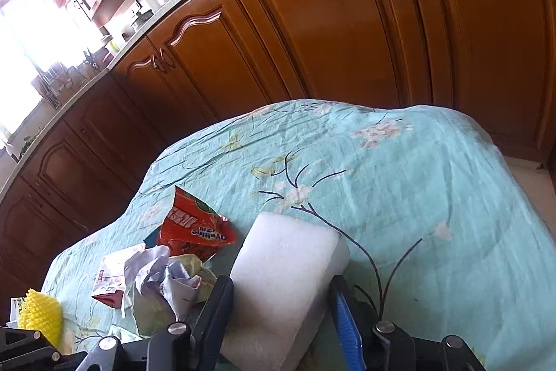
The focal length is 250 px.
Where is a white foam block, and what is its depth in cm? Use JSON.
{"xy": [288, 261], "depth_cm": 11.3}
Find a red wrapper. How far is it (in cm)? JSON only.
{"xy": [190, 229], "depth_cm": 16.0}
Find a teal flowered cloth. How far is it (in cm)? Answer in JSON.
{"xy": [445, 236], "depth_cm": 11.4}
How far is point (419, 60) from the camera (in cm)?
44.3
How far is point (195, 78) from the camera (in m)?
0.798
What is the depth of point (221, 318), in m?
0.096
